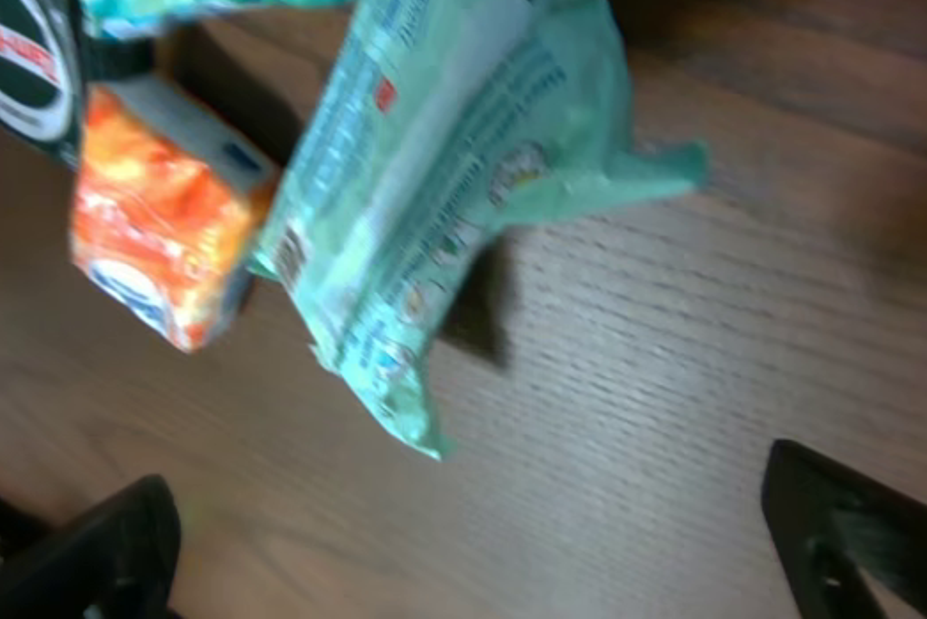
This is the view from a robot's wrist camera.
How big is the gap between the gripper tips and the teal packet located at 467,141? (Unit: centimetres) 6.1 cm
how much to nudge the hand left or right for the orange packet located at 176,187
(Unit: centimetres) 7.4 cm left
How much up-down offset separates the orange packet located at 176,187 from the TCP's approach line in the tool frame? (Unit: centimetres) 3.4 cm up
What distance along the pointing axis separates the jaws from the orange packet located at 176,187? (Unit: centimetres) 7.9 cm
